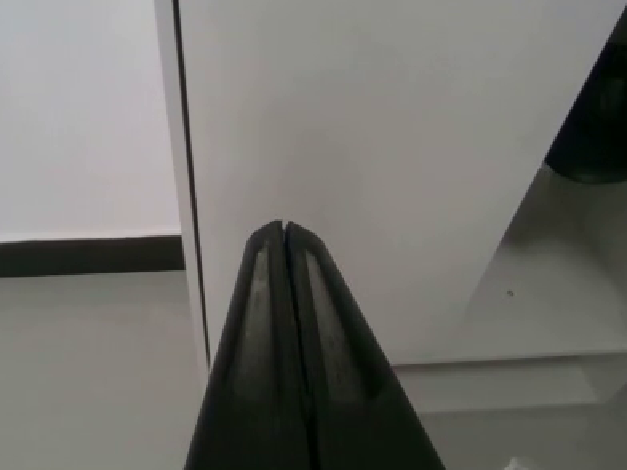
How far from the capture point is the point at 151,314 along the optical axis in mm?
564

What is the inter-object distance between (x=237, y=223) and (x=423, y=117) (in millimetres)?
116

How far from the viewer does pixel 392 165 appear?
295 millimetres

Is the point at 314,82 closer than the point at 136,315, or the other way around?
the point at 314,82

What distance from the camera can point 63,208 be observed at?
523 millimetres

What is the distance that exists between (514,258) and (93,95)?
16.47 inches

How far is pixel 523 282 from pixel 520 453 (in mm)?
179

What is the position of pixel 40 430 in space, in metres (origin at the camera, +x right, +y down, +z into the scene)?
(-0.269, 0.193, 0.469)

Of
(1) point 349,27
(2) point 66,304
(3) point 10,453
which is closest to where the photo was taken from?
(1) point 349,27

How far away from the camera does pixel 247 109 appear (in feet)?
0.841

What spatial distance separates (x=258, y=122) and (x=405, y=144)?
80 millimetres

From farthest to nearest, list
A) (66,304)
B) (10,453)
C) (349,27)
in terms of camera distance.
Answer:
1. (66,304)
2. (10,453)
3. (349,27)

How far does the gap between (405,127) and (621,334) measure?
0.323 m

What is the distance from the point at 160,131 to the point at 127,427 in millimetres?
292

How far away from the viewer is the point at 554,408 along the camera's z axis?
1.890 feet

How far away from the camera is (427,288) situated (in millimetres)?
376

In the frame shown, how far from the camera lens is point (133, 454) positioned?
18.47 inches

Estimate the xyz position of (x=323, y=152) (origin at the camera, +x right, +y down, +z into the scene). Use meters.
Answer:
(0.004, -0.044, 0.282)

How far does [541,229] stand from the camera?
21.38 inches

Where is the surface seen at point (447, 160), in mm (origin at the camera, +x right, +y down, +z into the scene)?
(71, -40, 298)

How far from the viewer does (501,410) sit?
56.8 cm

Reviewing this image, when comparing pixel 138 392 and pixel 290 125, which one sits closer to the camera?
pixel 290 125
